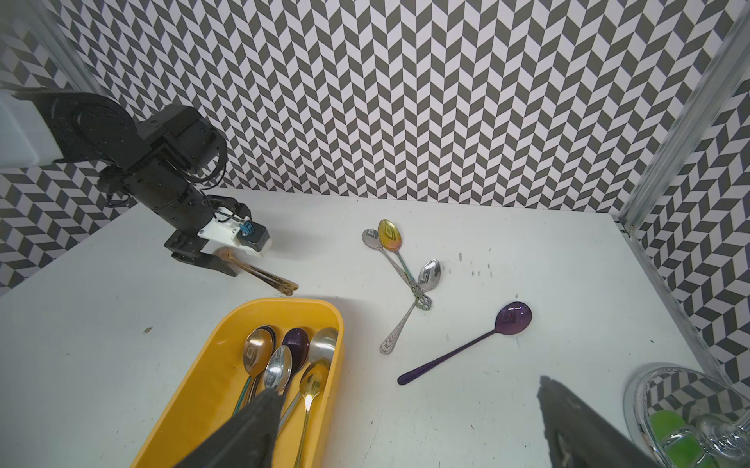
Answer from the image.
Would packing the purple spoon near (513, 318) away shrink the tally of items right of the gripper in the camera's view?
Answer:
Yes
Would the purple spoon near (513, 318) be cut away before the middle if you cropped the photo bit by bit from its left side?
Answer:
No
